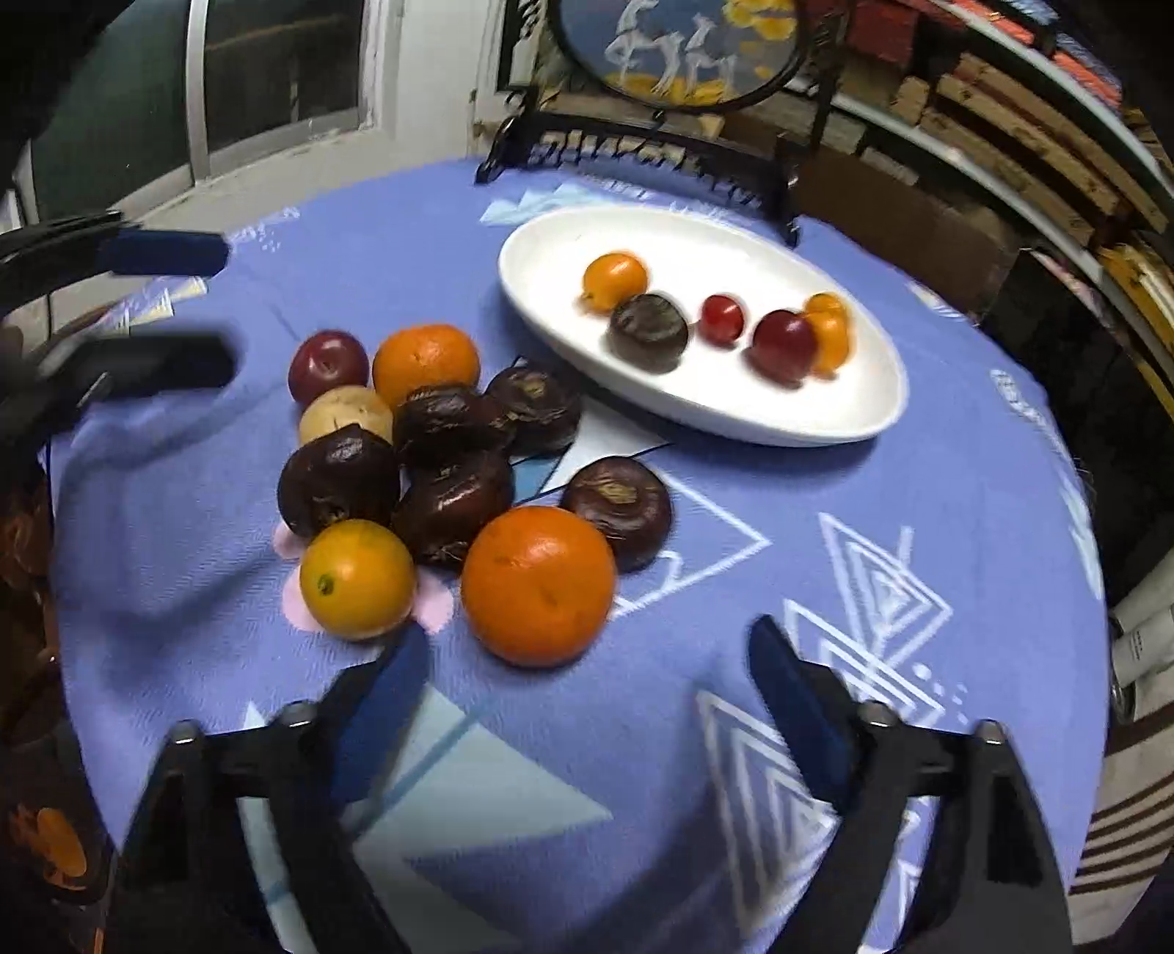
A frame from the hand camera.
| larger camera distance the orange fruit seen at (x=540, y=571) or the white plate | white plate |
